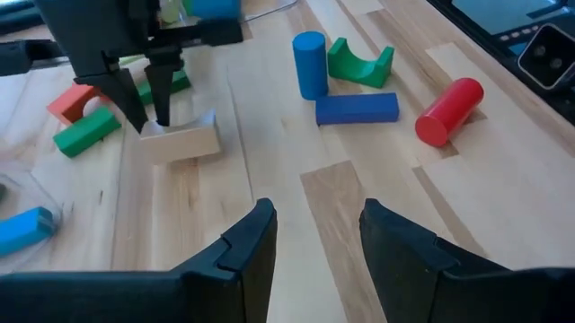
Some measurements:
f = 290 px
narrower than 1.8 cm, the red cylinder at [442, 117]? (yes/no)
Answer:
no
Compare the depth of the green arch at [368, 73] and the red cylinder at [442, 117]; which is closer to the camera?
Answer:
The red cylinder, by the look of it.
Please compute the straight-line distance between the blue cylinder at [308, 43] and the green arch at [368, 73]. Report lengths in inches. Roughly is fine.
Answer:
3 in
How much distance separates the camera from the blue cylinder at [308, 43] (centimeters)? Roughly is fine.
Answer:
Depth: 26 cm.
